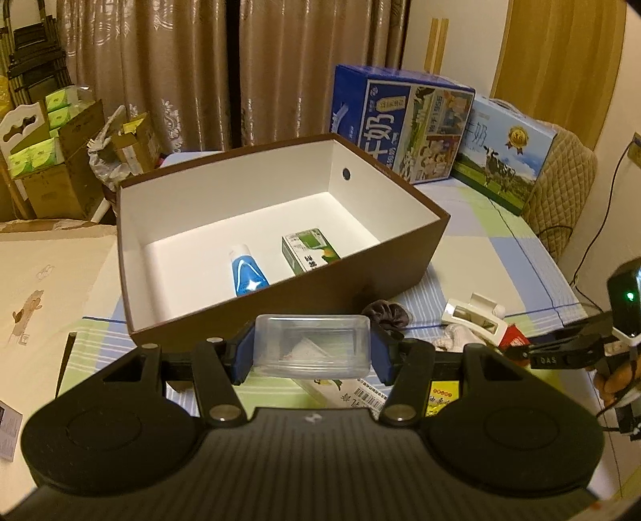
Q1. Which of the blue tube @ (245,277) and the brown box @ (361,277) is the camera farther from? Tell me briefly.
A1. the blue tube

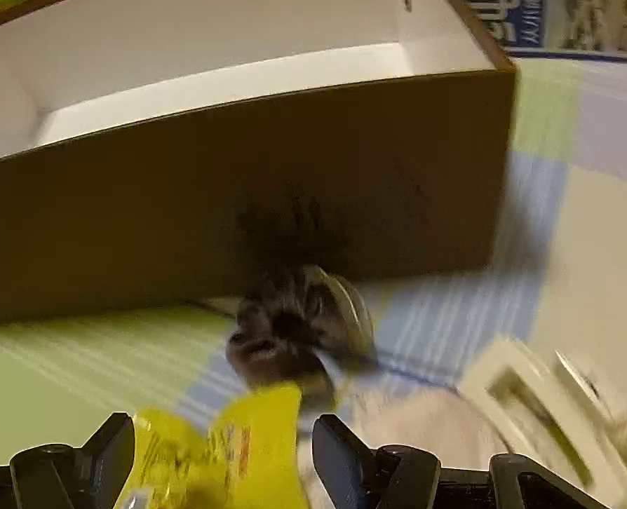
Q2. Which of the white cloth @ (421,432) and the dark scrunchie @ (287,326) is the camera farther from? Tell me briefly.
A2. the dark scrunchie

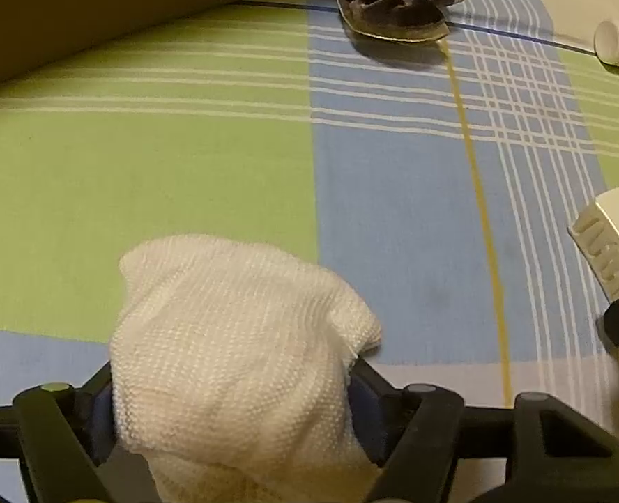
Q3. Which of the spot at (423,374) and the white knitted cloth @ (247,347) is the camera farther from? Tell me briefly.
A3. the spot at (423,374)

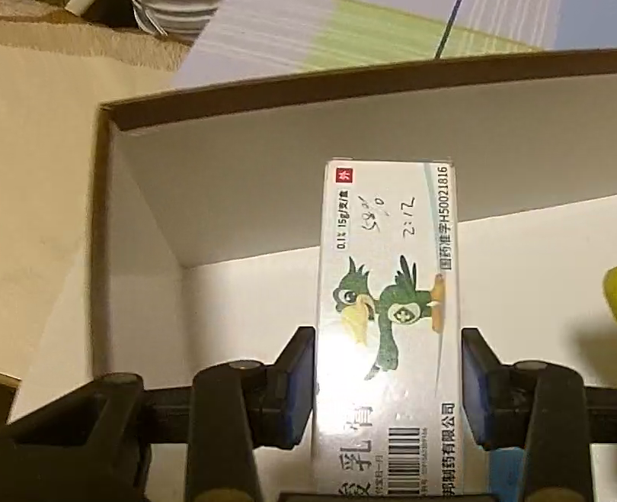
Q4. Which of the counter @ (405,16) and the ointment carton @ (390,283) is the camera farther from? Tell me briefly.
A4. the counter

